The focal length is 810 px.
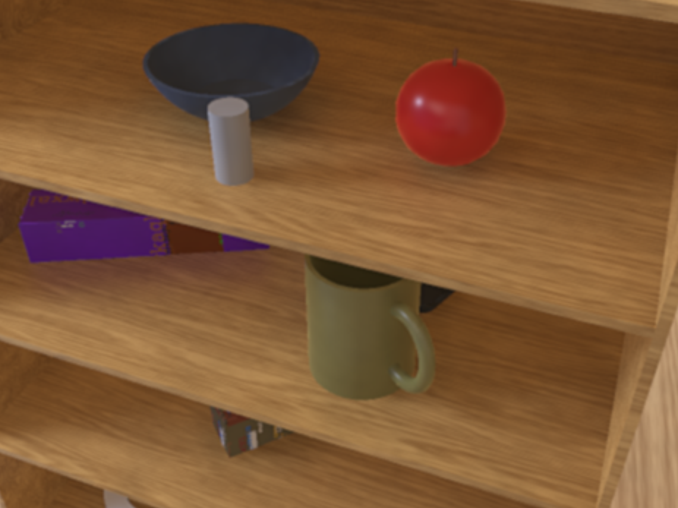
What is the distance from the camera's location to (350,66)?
0.58m

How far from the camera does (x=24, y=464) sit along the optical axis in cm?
76.0

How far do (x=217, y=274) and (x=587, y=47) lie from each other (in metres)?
0.33

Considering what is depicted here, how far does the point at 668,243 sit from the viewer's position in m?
0.40

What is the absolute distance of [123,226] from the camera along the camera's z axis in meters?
0.63

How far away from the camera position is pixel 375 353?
50.1 cm

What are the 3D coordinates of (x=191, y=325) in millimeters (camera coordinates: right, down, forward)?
(-106, 52, 584)

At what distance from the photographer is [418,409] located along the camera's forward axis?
1.706 ft

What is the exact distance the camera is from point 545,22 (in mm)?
602

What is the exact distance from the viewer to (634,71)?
575mm

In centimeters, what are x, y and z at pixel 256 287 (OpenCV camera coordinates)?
(-6.2, 2.6, 61.6)

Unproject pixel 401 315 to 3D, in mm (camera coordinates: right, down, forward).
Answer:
(37, 36, 473)

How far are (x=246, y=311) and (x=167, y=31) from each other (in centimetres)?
22.7

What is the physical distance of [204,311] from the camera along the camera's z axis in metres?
0.60
